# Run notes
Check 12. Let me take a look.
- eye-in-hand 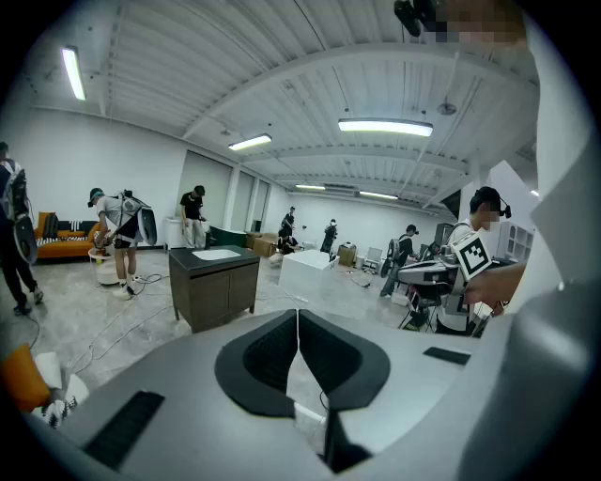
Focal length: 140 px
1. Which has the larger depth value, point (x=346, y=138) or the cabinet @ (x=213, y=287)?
The more distant is point (x=346, y=138).
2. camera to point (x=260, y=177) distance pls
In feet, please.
16.5ft, roughly.
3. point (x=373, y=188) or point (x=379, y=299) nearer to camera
Point (x=379, y=299), by the look of it.
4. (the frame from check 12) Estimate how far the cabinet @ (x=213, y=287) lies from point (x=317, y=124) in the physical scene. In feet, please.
9.1ft or so.
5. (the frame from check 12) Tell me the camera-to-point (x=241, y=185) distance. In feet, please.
Approximately 14.9ft.
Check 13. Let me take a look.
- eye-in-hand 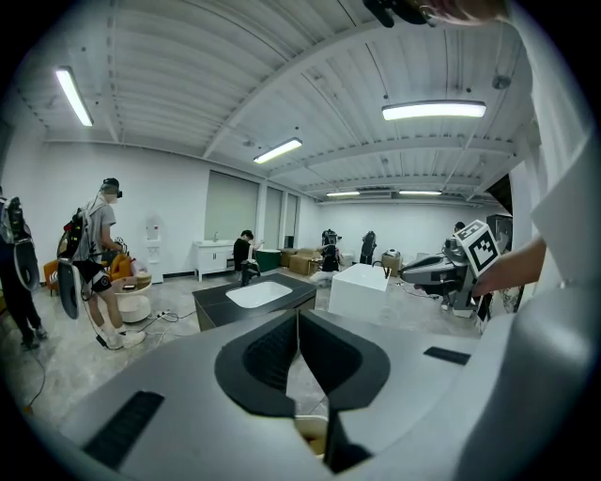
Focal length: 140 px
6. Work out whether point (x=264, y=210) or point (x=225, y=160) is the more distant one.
Point (x=264, y=210), it's more distant.
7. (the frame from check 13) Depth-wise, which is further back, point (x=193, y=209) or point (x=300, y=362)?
The farther one is point (x=193, y=209).
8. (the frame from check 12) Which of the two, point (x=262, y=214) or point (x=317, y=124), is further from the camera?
I'd go with point (x=262, y=214).
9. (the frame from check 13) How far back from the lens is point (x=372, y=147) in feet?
The depth is 7.0ft.
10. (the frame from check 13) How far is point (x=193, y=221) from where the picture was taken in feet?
About 9.0ft from the camera.
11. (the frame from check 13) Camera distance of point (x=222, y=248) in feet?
9.6ft.
